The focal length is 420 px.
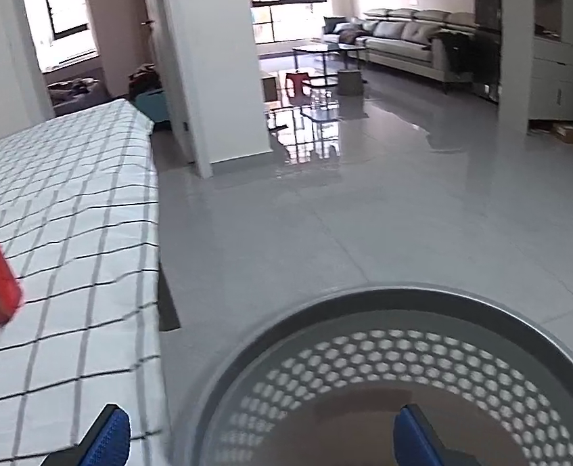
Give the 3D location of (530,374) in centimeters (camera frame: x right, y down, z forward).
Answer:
(17.4, 9.0, 24.4)

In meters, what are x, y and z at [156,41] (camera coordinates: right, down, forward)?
(-0.890, -1.418, 2.685)

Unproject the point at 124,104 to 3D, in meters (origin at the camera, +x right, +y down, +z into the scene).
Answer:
(-0.378, -0.323, 0.921)

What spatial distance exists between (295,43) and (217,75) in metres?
4.40

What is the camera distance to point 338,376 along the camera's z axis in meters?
0.31

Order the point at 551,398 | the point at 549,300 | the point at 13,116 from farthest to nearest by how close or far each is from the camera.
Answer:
the point at 13,116 > the point at 549,300 > the point at 551,398

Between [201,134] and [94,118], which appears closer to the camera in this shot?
[94,118]

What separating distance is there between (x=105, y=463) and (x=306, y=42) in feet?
22.11

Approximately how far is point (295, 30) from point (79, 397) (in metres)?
6.96

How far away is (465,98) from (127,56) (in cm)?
441.3

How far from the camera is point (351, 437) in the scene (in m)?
0.34

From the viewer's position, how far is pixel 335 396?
0.32m

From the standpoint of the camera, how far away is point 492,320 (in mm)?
265

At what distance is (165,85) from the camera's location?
9.264 ft

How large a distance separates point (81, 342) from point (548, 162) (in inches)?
117.85

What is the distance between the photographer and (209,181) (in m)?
2.36

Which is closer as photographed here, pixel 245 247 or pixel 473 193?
pixel 245 247

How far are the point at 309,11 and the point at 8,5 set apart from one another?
18.374ft

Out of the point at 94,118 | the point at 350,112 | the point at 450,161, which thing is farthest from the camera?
the point at 350,112

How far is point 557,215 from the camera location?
5.975 feet

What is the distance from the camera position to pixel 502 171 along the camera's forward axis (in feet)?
7.49

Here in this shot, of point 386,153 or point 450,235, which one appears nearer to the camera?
point 450,235

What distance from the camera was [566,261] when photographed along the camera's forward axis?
149.0 cm
